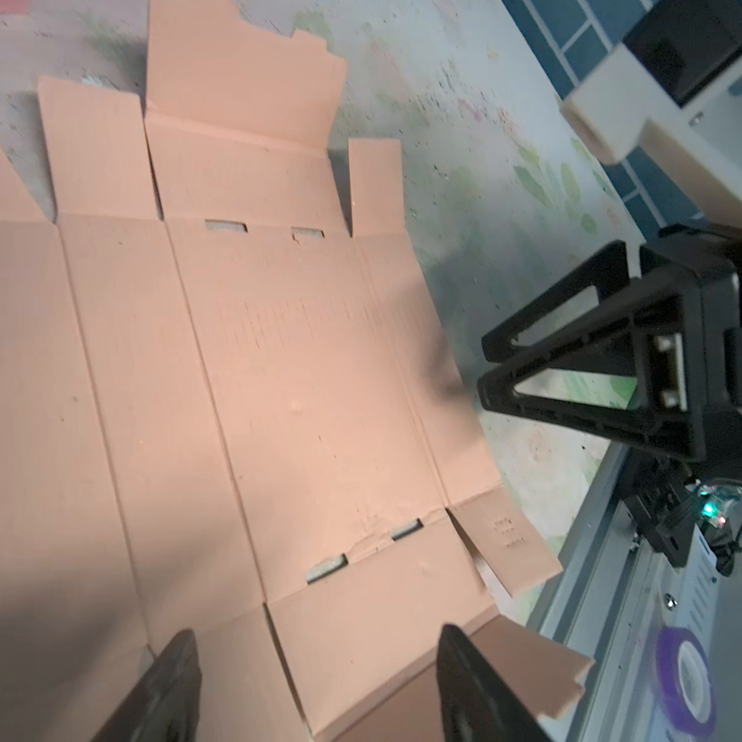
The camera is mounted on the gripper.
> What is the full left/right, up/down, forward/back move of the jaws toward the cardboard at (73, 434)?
Shift 7.7 cm to the left, 1.9 cm up and 5.7 cm forward.
